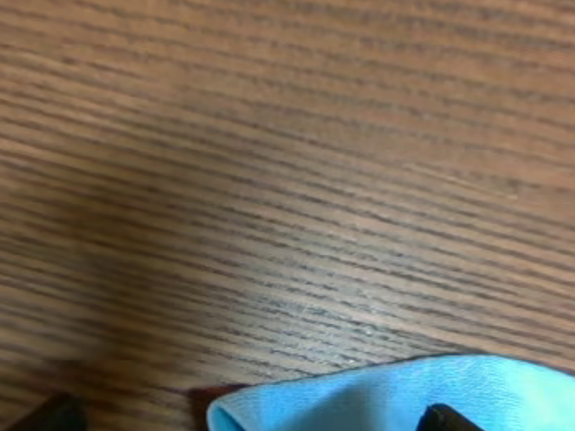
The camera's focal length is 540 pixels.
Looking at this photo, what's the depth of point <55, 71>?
Roughly 12.1 cm.
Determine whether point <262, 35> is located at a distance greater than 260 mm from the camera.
No.
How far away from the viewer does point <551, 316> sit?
I'd say 12.7 cm.
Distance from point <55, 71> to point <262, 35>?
Around 4.9 cm.
